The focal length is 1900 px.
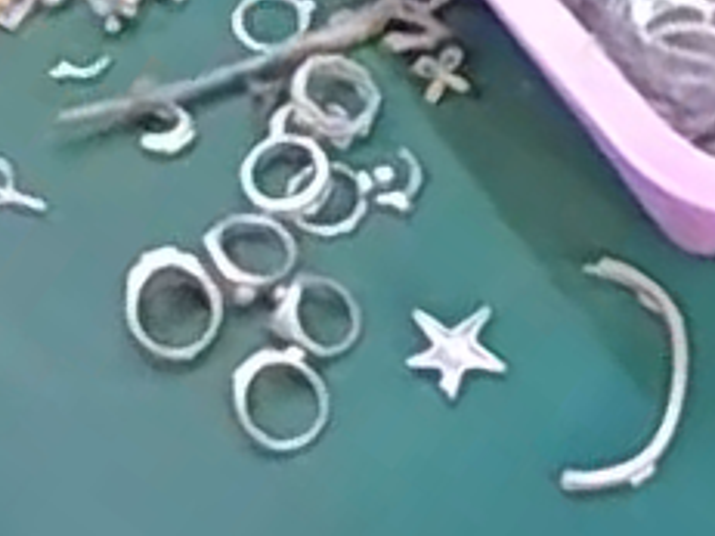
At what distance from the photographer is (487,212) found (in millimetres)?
508

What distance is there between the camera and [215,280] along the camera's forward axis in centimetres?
48.7

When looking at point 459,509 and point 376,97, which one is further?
point 376,97

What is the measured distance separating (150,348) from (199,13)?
0.353ft

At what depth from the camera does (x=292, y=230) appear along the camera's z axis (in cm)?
50.2

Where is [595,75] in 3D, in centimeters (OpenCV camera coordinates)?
(5.6, -4.5, 44.6)

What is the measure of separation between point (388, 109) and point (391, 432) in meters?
0.094

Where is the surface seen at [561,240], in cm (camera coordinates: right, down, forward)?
(5.4, -0.7, 50.3)

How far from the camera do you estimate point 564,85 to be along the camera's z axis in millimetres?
449

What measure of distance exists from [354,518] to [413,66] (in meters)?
0.132

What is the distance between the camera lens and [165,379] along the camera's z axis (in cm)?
47.9

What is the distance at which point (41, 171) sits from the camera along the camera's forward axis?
0.511 metres

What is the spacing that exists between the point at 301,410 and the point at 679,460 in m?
0.096

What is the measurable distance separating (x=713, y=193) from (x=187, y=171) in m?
0.149

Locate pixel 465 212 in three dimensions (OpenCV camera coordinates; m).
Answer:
(0.029, -0.015, 0.508)

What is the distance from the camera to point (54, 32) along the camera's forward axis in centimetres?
53.2

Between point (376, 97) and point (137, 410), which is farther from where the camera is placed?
point (376, 97)

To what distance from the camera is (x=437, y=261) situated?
50.0 centimetres

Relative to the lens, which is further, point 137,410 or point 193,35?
point 193,35

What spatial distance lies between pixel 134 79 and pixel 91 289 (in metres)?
0.068

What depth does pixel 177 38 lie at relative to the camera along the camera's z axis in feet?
1.748
